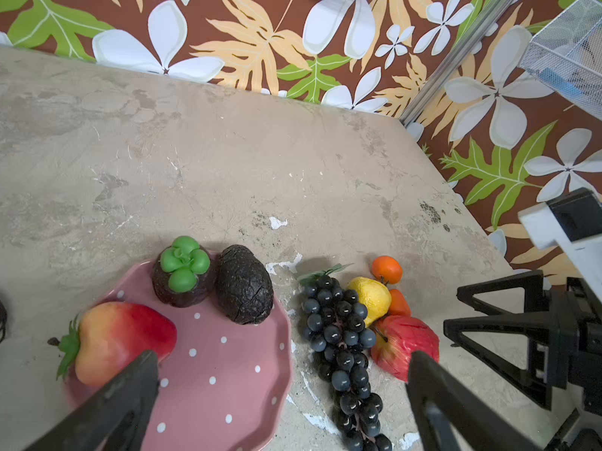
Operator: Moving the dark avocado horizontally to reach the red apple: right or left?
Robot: Left
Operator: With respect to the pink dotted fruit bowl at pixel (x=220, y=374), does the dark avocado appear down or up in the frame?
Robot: Up
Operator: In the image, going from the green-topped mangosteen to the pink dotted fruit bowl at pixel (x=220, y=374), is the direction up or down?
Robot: Down
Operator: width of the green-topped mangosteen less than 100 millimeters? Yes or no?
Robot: Yes
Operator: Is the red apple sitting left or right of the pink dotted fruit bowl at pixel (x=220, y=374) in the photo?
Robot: Left
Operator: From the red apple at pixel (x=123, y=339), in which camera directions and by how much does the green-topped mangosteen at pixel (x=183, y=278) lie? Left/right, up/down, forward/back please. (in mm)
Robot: 32 millimeters right; 36 millimeters up; 33 millimeters forward
